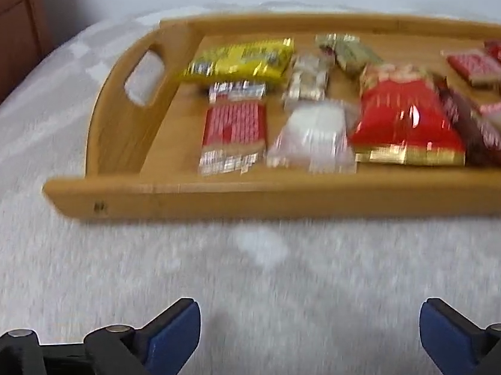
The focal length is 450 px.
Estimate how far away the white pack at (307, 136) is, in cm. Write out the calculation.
True span ≈ 3.7 cm
Edges: (277, 137), (347, 135)
Span in pixels = √((347 - 277)² + (137 - 135)²) = 70 px
Depth = focal length × true span / span in pixels = 450 × 3.7 / 70 = 23.8 cm
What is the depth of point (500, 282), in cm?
19.5
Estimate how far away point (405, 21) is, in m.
0.394
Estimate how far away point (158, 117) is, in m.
0.276
